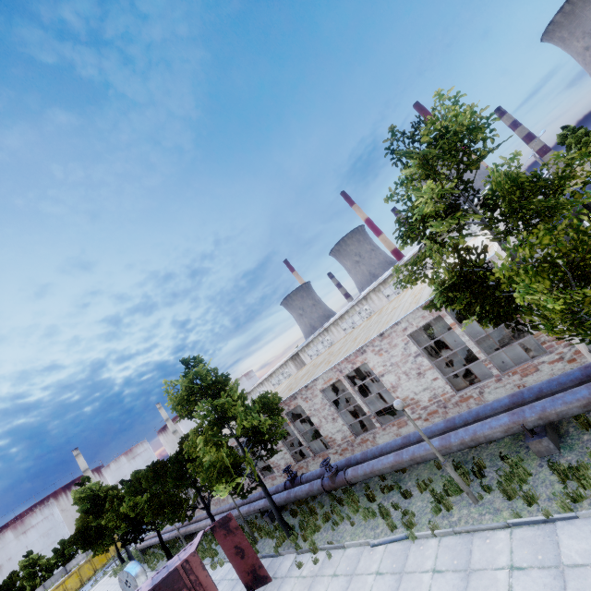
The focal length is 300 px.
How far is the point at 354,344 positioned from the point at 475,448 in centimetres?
691

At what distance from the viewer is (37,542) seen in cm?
6775

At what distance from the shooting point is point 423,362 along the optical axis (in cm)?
1298

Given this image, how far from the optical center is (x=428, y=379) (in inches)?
514

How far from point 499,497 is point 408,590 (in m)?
3.41

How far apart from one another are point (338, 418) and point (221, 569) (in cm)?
1048

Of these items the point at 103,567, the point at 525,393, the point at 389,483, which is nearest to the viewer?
the point at 525,393

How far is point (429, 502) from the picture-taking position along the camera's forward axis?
29.9ft

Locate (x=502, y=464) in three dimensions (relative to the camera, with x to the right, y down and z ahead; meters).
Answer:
(6.35, 5.19, 9.05)

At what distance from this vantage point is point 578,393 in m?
7.57

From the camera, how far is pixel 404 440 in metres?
11.9

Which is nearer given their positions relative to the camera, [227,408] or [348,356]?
[227,408]

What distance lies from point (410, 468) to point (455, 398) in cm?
349

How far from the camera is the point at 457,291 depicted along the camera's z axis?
291 inches

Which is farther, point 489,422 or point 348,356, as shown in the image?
point 348,356

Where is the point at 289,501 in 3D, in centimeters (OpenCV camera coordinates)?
(-31, 1081, 1548)

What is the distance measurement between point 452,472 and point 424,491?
100 inches

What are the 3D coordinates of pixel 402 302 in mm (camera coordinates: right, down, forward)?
(5710, 371, 15820)

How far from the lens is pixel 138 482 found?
2556 cm

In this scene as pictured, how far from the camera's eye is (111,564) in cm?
4338

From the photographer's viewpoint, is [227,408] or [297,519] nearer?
[227,408]

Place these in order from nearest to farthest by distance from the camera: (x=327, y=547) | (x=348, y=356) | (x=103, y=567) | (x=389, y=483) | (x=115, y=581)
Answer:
(x=327, y=547) < (x=389, y=483) < (x=348, y=356) < (x=115, y=581) < (x=103, y=567)

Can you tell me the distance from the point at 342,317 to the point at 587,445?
33.1m
